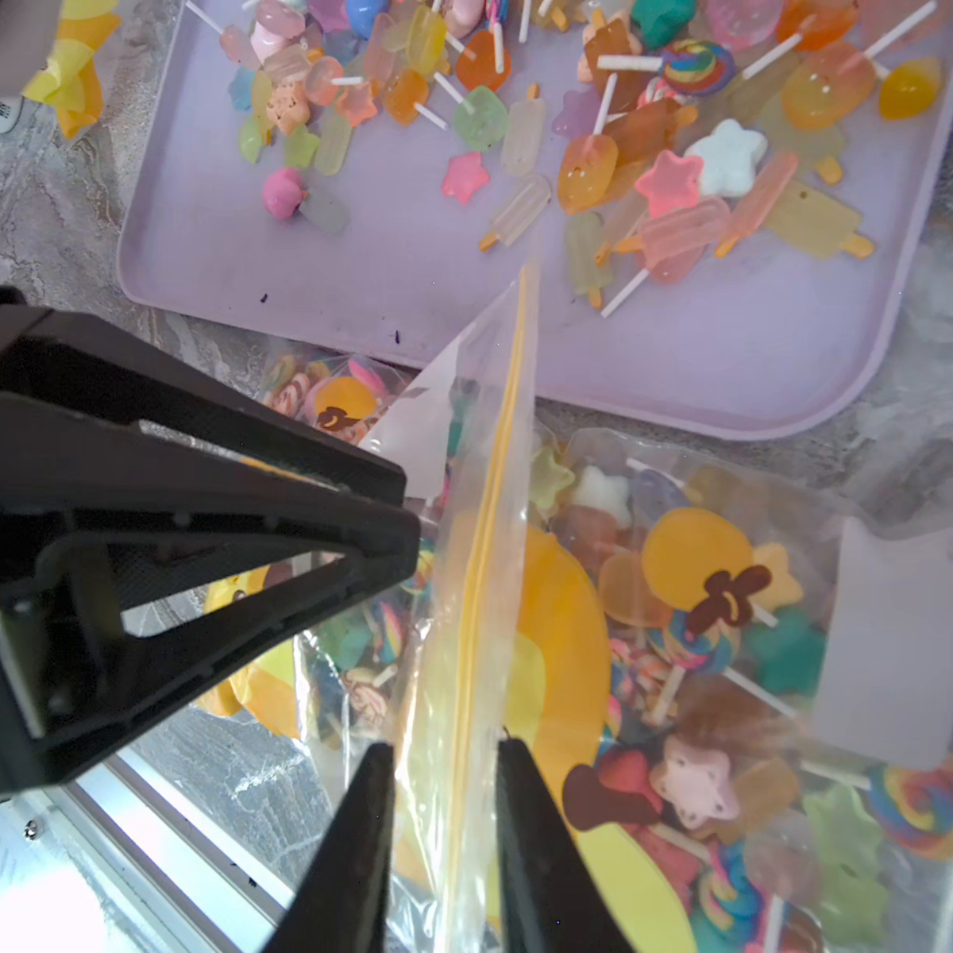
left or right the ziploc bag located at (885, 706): right
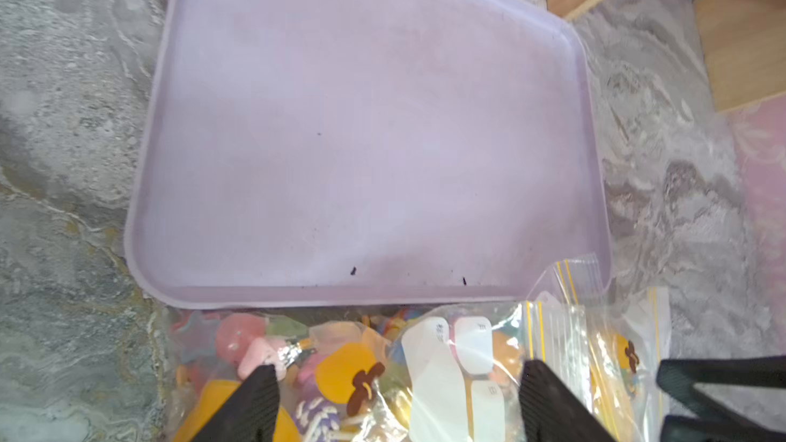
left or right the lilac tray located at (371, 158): left
